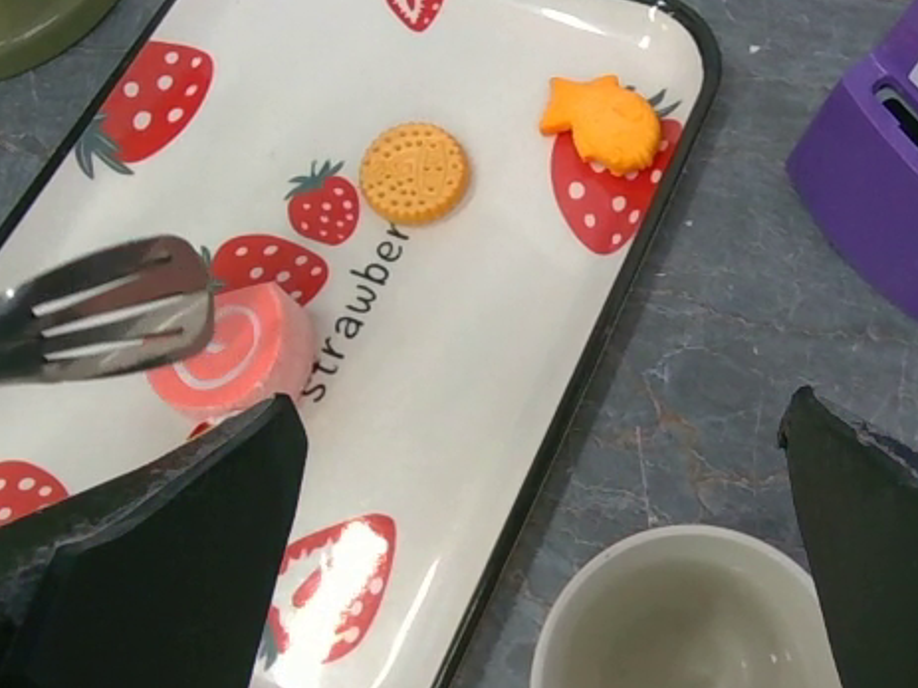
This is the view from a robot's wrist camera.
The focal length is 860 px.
width of the round cookie seen at (411, 175) (cm):
4.8
the fish-shaped pastry seen at (593, 108) - width (cm):
3.6
